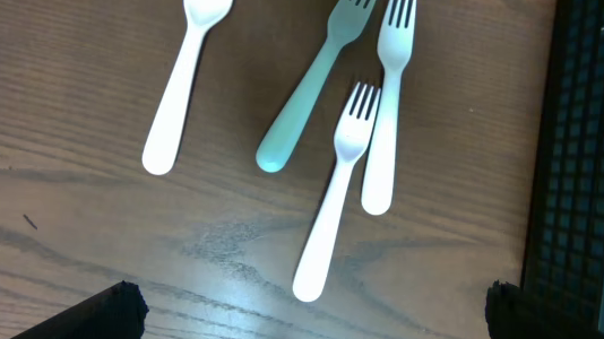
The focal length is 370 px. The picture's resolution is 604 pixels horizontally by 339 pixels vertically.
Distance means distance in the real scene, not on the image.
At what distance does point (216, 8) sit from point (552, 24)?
25.5 centimetres

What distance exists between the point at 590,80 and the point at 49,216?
0.377 meters

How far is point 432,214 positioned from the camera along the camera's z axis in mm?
272

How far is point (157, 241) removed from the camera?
26.4cm

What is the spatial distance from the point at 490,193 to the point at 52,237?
0.321 m

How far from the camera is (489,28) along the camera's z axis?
27.6cm

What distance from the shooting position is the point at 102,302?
0.265ft

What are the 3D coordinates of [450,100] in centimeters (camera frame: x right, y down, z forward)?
(11.2, -5.2, 27.4)

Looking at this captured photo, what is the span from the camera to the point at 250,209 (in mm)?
267

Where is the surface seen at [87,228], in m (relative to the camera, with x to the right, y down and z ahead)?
(-0.152, 0.042, 0.262)

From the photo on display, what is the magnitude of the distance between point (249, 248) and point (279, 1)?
0.181 meters

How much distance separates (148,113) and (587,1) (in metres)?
0.316

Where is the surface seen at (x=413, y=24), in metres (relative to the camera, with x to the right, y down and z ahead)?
(0.082, -0.107, 0.269)

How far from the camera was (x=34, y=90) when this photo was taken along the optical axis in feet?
0.856

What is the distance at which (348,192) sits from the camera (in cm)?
27.0

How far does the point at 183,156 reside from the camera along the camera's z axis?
26.5 centimetres

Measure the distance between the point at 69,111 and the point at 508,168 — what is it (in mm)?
324

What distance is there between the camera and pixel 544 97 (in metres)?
0.277
